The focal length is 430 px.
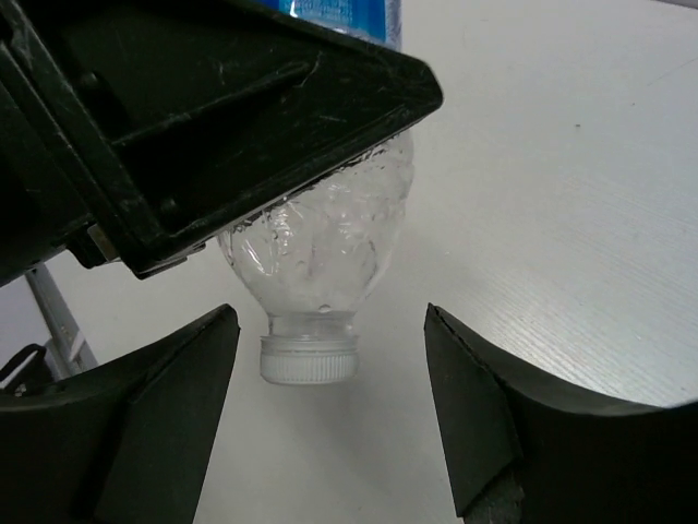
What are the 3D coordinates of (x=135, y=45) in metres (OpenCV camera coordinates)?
(-0.046, -0.048, 0.091)

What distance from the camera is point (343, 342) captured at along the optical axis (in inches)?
4.95

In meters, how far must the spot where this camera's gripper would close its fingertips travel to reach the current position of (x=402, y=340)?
0.250

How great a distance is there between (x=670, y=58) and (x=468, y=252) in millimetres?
270

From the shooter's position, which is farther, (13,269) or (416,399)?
(416,399)

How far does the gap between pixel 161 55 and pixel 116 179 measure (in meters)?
0.031

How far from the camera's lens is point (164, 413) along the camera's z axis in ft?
0.299

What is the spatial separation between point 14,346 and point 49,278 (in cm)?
10.0

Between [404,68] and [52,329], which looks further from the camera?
[52,329]

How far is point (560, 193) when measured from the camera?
1.282ft

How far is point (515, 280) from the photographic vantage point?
1.229ft

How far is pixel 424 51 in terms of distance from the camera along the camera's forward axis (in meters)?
0.519

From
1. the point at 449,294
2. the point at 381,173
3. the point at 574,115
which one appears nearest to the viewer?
the point at 381,173

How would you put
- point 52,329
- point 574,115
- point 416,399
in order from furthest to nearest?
point 52,329 → point 574,115 → point 416,399

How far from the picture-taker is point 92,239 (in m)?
0.102

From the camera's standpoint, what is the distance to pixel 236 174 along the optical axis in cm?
9.7

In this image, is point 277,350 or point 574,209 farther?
point 574,209

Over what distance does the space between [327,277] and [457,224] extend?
318 millimetres

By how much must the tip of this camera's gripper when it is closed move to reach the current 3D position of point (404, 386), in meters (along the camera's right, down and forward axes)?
(0.054, 0.086, 0.222)

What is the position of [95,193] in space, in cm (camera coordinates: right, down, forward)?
(-5.0, -1.5, 8.3)

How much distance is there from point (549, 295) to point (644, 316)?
0.069m

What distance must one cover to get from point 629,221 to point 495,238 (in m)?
0.110

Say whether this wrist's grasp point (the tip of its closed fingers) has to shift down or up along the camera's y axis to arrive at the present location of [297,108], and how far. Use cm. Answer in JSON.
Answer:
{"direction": "up", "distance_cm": 5.4}

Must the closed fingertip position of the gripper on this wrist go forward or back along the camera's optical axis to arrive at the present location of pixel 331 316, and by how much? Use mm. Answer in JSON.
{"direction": "back", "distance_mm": 25}

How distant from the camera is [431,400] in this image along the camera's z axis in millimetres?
359

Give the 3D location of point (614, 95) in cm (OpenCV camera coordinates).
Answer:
(25.8, -16.8, 41.0)

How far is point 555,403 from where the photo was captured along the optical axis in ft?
0.224
